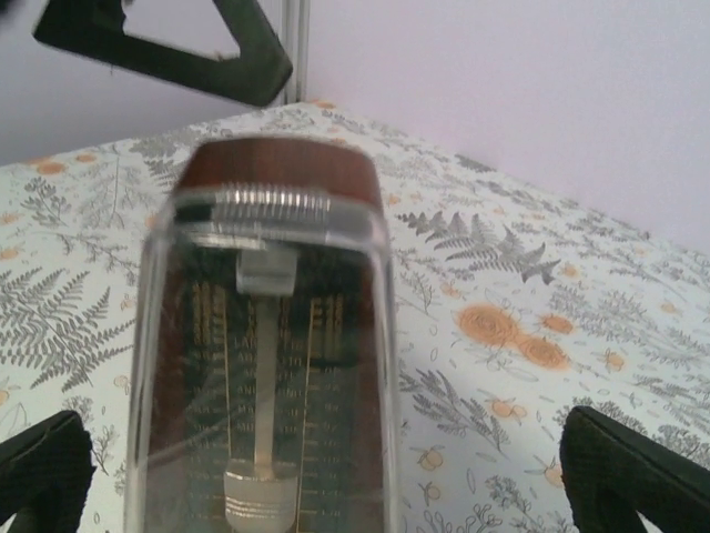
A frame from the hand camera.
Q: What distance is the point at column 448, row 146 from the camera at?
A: 64.0 cm
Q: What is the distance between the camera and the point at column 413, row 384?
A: 30.7 cm
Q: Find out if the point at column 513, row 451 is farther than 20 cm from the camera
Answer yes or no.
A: yes
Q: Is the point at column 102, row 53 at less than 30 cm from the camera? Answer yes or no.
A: yes
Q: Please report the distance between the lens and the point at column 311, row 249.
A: 7.3 cm
